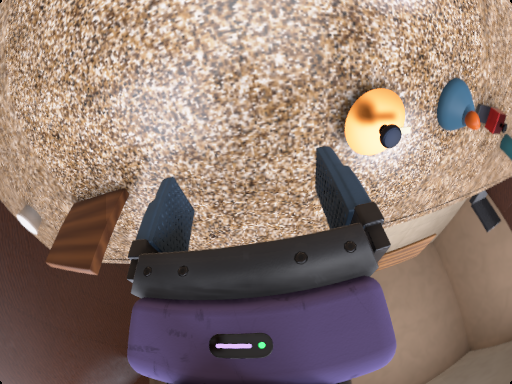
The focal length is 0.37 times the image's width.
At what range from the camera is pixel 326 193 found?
0.355ft

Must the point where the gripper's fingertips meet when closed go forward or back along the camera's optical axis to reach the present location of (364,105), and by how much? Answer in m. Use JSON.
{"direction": "forward", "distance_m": 0.085}

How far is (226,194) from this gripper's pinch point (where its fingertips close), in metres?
0.228

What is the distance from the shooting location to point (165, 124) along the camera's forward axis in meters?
0.244

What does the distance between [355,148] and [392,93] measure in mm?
107

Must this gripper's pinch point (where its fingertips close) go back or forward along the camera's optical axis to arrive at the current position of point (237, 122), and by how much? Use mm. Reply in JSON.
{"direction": "forward", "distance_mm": 123}

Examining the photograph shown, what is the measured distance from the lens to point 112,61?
16.2cm

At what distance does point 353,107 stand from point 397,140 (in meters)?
0.078

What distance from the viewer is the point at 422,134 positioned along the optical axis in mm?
267

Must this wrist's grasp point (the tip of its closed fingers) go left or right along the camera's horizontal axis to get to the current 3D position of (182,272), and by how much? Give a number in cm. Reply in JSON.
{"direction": "left", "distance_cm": 2.2}

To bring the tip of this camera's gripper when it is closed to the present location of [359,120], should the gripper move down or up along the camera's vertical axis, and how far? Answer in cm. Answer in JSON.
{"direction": "up", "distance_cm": 9.5}

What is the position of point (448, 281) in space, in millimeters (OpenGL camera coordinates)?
(4511, -2097, -2484)

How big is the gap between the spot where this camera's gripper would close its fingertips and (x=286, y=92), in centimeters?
16.3

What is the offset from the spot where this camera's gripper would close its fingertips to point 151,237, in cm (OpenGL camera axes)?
(-4.9, -3.0, 4.4)

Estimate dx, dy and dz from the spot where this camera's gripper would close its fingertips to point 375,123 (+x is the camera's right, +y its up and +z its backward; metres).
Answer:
(0.184, 0.096, -0.104)

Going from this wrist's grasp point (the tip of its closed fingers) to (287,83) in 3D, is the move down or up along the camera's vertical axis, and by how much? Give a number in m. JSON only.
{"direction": "up", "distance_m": 0.133}

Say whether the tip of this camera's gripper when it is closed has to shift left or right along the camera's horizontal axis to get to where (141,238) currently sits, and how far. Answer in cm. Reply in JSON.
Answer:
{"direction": "left", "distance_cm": 5.5}

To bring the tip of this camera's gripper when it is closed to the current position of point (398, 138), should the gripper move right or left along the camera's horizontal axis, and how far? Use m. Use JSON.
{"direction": "right", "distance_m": 0.202}

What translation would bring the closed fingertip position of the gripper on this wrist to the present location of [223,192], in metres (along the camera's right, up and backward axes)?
(-0.054, -0.008, -0.218)
